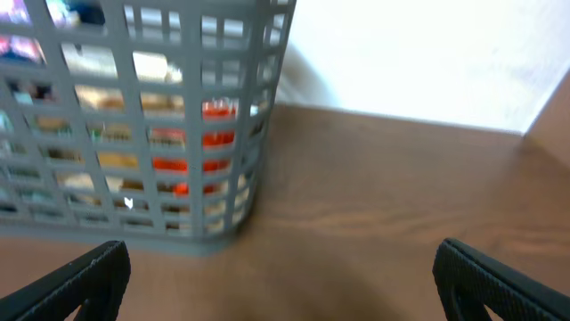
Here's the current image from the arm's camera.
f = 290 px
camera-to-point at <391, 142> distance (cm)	53
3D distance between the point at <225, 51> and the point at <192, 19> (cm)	2
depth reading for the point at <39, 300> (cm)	6
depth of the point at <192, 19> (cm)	14
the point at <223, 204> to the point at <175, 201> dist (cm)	4
